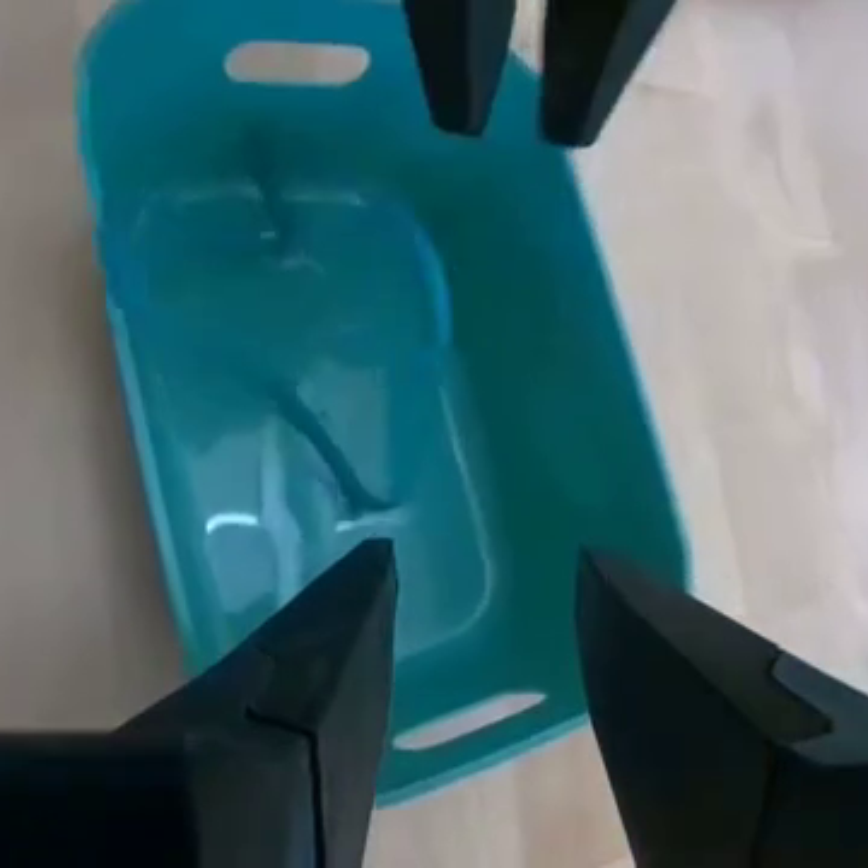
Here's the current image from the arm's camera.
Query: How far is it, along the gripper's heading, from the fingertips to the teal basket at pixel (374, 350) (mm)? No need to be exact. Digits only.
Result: 111
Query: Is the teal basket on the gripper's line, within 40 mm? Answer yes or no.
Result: Yes.
